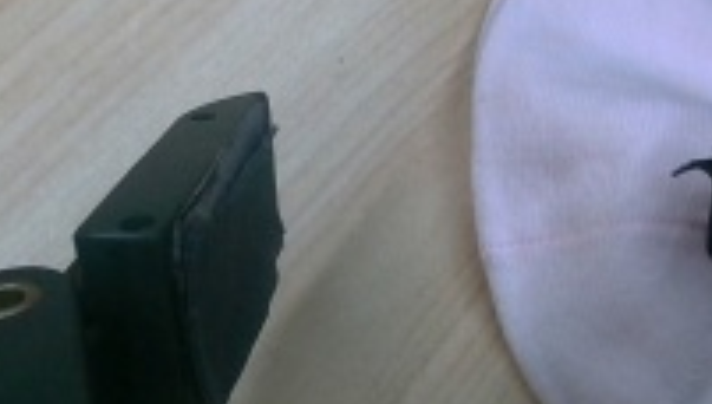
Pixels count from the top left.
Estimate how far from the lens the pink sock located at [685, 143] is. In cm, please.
11.1 cm
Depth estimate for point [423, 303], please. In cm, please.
11.9 cm
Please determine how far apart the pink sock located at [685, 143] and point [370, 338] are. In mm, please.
56 mm
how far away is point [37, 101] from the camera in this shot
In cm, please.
13.3 cm
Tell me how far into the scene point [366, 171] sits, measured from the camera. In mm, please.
128 mm
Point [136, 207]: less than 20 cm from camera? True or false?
True
